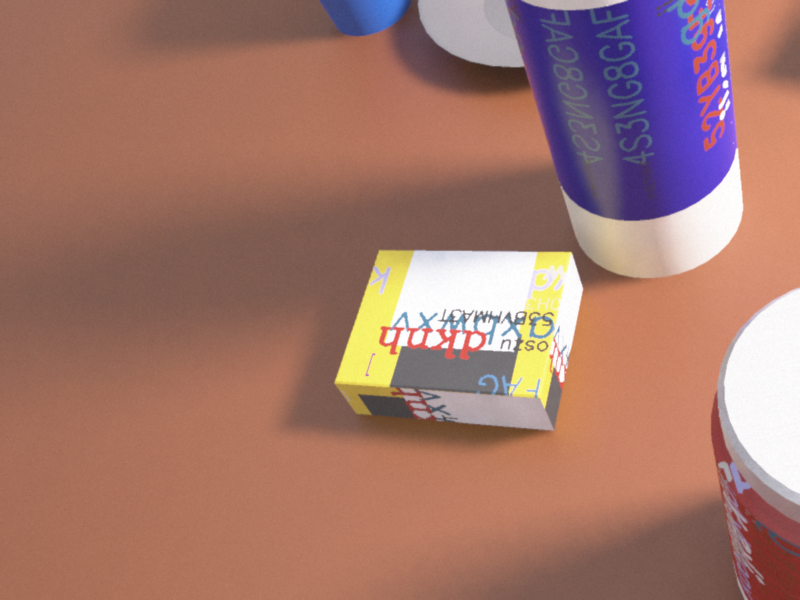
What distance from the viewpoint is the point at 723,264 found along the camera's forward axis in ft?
1.418

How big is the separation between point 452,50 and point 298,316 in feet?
0.566

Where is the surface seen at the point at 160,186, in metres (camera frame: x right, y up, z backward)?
(-0.142, 0.067, -0.591)

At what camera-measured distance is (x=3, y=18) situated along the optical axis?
777 mm

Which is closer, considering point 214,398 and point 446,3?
point 214,398

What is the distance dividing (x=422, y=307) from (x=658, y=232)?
0.105m

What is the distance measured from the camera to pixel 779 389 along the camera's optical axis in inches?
10.21

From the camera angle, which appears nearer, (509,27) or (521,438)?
(521,438)

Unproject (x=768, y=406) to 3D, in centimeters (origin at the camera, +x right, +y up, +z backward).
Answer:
(9.5, -2.7, -25.8)

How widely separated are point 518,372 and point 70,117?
405 millimetres

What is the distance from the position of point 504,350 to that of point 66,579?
0.731ft

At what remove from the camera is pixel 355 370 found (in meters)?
0.427

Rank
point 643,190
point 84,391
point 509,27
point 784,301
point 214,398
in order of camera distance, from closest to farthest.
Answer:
point 784,301 → point 643,190 → point 214,398 → point 84,391 → point 509,27

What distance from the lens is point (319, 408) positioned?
45.8 cm

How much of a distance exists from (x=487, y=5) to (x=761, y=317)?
1.183 feet

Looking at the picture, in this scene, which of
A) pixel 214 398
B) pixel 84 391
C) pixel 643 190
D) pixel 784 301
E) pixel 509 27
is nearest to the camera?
pixel 784 301

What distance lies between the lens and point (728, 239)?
43.7 cm

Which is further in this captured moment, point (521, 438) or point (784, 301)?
point (521, 438)

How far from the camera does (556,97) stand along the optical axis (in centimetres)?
37.1

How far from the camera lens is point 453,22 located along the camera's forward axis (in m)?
0.570

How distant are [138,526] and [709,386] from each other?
0.844 feet

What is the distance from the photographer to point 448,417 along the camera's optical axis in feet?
1.401

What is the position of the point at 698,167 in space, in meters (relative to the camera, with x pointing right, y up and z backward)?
(0.117, 0.052, -0.391)
